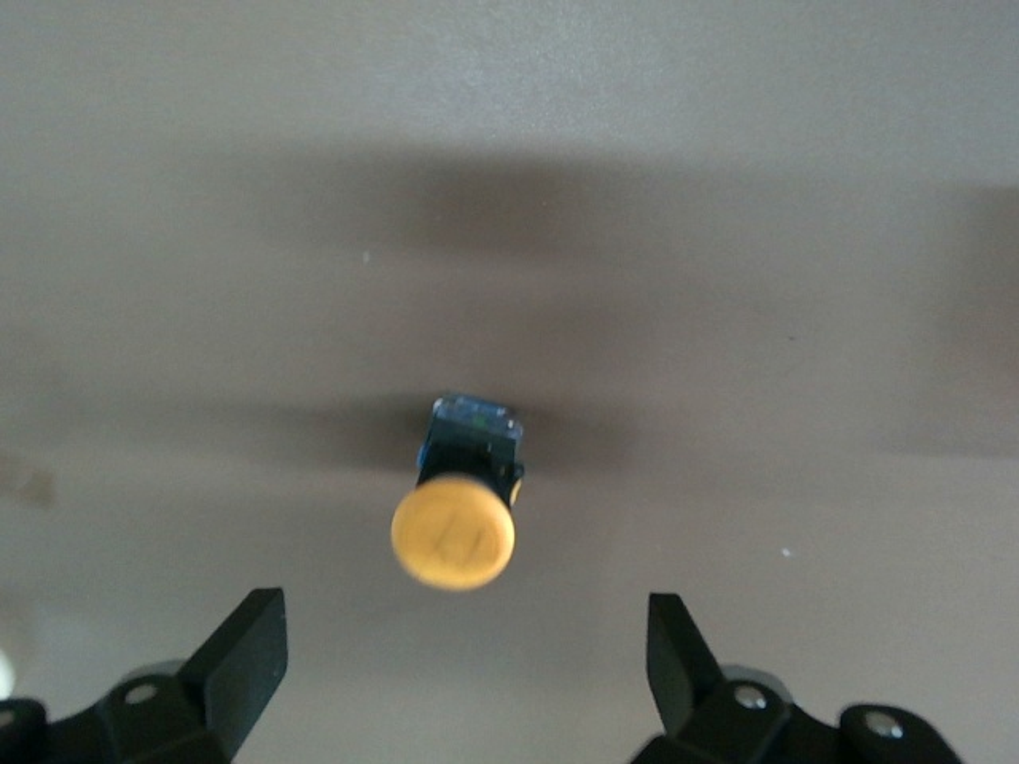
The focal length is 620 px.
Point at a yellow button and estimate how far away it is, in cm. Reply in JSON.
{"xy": [454, 534], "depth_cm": 19.0}
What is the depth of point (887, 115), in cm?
21.5
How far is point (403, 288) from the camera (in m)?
0.240
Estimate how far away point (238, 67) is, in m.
0.211
